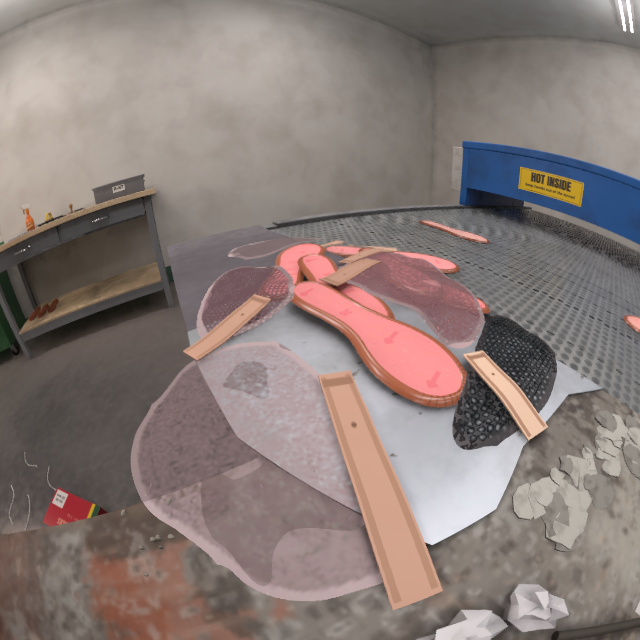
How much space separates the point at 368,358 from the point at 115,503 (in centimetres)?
110.6

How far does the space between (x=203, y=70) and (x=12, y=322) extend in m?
2.571

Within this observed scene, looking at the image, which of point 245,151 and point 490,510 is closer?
point 490,510

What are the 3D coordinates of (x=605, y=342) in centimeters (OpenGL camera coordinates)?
(41.3, -3.3, -25.1)

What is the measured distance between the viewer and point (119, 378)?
4.094ft

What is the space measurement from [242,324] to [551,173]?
4.169ft

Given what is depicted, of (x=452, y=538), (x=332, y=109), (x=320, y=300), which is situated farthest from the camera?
(x=332, y=109)

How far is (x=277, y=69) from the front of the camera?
1.901 m

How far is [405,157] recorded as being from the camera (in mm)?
3191

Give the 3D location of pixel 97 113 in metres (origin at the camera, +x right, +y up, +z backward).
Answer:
(-1.815, 1.685, -1.296)

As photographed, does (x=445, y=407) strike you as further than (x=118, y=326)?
No

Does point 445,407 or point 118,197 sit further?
point 118,197

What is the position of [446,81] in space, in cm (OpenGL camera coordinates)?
(179.3, 338.1, -263.2)

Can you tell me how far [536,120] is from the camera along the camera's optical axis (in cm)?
194.7

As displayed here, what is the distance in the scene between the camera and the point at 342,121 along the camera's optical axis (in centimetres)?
252.5

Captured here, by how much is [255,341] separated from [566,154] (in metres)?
3.734

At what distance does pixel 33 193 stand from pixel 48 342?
1.277 meters

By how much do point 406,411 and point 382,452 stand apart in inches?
1.65

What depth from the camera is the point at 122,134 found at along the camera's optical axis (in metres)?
1.525

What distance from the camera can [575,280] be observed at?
44.0 cm

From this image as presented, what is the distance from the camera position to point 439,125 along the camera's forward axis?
3.108 m

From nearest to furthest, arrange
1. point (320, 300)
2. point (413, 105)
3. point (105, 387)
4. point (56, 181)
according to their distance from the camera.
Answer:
point (320, 300)
point (105, 387)
point (56, 181)
point (413, 105)

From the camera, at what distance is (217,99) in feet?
5.933
